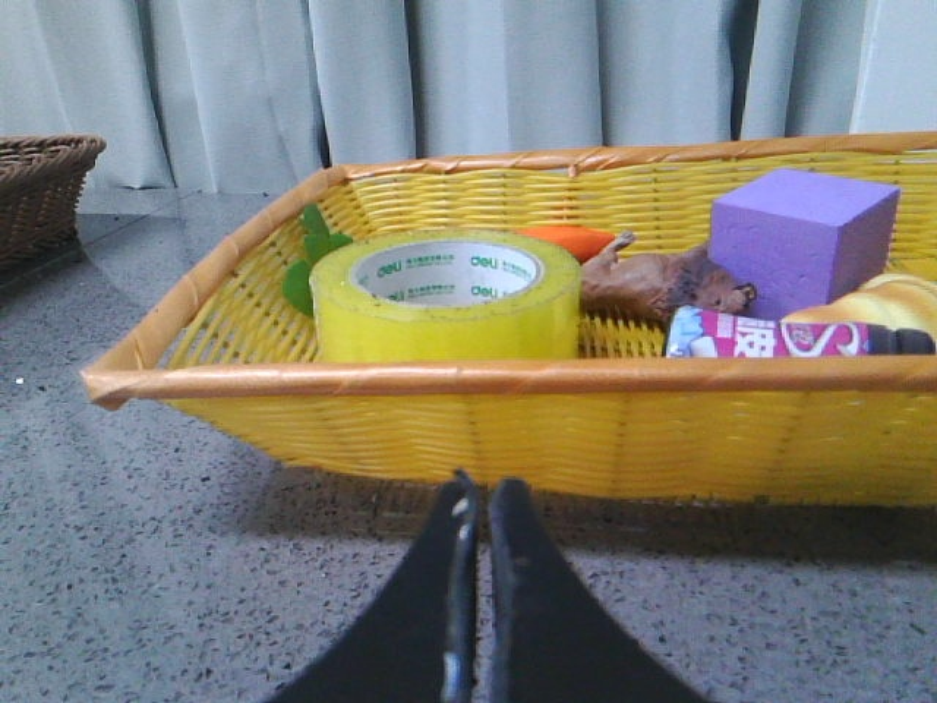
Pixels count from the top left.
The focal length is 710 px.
**Question:** Which direction and how far sideways to align the fingertips with the yellow basket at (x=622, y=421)?
**Answer:** Maybe 42 millimetres right.

**Question:** Need the left-right offset of the yellow tape roll wrt the fingertips.
**Answer:** Roughly 7 millimetres left for the yellow tape roll.

**Question:** If the end effector travels 170 millimetres straight along where it's pointed, does it stop short of the yellow tape roll? Write 1 for yes and 0 for no.
**Answer:** 1

